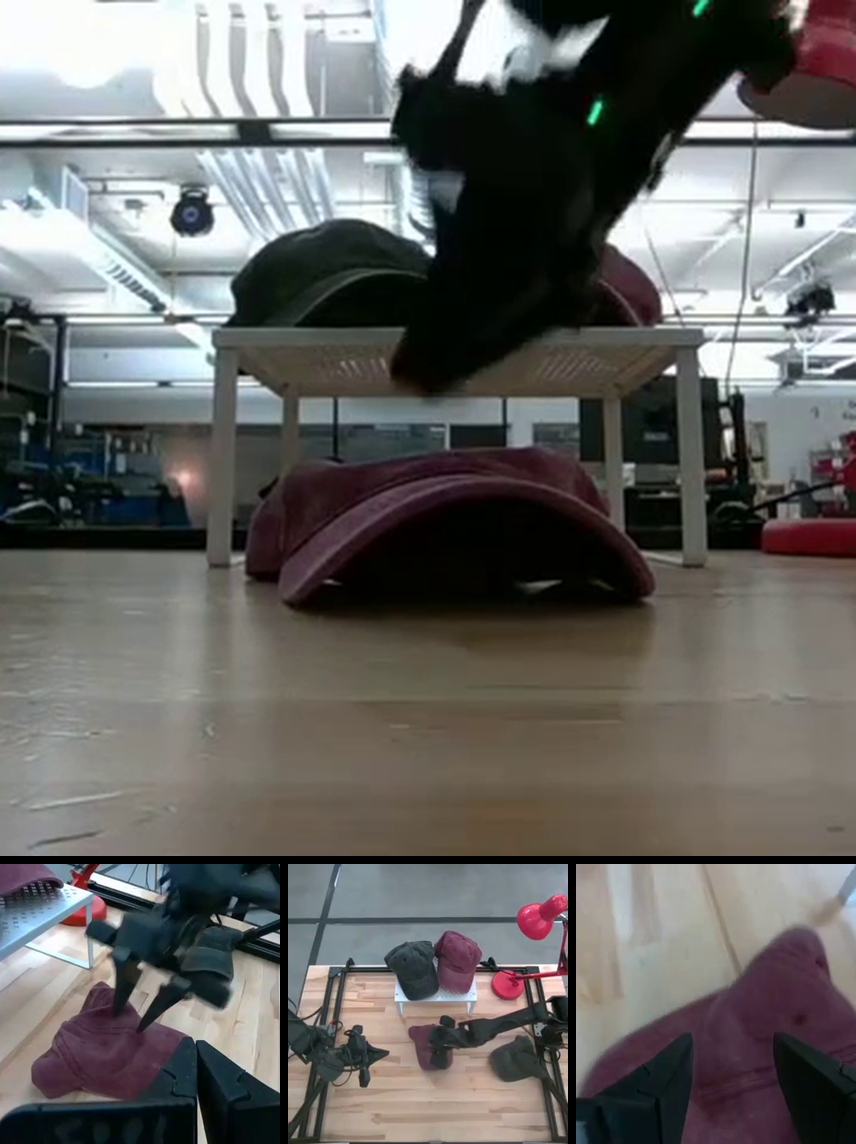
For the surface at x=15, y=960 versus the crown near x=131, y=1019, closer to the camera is the crown near x=131, y=1019.
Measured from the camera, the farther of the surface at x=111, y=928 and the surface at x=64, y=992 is the surface at x=64, y=992.
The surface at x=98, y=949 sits 58.4 cm from the camera.
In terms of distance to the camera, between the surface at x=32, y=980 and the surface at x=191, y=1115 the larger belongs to the surface at x=32, y=980.
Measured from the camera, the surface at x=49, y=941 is 58.3 cm away.
